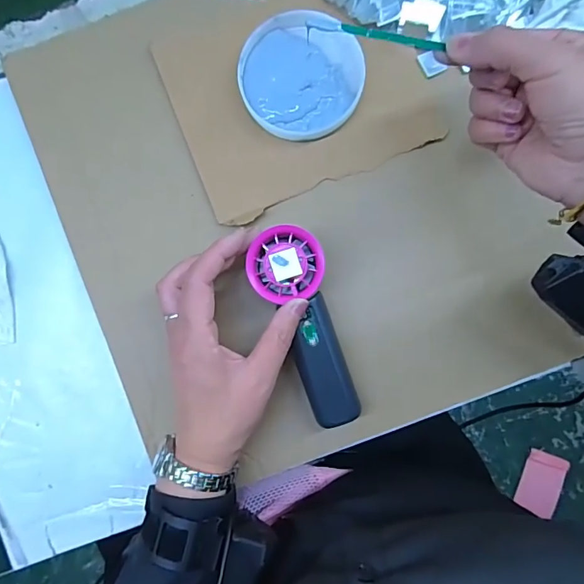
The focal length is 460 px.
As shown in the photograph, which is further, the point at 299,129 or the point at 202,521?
the point at 299,129

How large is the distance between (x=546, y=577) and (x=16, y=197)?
0.45 metres

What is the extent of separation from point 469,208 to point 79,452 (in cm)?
37.9

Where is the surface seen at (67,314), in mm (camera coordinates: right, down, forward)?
(-190, 20, 390)

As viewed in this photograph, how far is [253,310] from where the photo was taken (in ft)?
1.28

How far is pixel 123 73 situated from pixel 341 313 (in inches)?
10.83

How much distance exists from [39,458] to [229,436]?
19.6 centimetres

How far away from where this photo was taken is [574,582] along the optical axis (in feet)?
0.59

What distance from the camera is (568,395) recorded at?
42.53 inches

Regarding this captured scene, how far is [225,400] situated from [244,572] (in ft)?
0.37

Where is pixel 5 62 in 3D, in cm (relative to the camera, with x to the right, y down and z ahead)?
(-24.5, -19.7, 40.2)

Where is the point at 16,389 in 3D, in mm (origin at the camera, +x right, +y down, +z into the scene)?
(-238, 85, 396)

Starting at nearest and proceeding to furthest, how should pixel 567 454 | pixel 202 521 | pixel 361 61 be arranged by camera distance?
pixel 202 521, pixel 361 61, pixel 567 454

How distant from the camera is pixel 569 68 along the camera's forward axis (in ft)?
0.82

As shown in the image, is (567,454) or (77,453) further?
(567,454)

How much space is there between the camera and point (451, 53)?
0.29 meters

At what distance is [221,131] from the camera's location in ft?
1.28

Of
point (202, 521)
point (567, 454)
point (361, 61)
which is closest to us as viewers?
point (202, 521)

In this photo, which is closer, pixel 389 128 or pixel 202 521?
pixel 202 521

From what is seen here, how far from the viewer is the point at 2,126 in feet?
1.31

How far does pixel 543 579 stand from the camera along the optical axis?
0.19 meters

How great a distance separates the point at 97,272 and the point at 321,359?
202 millimetres

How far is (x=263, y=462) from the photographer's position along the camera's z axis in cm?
37.4
